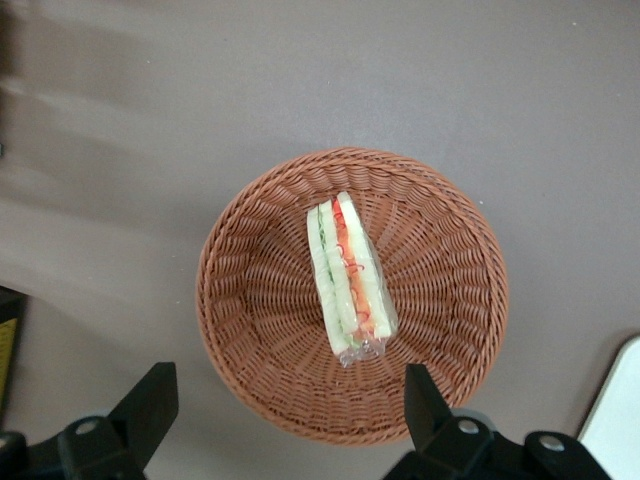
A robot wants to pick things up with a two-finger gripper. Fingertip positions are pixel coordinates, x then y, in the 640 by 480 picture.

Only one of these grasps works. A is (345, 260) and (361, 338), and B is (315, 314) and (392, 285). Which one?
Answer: B

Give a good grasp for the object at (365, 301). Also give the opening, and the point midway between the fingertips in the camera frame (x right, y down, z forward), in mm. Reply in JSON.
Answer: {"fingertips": [[304, 311], [401, 284]], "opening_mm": 81, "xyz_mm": [24, 42, 312]}

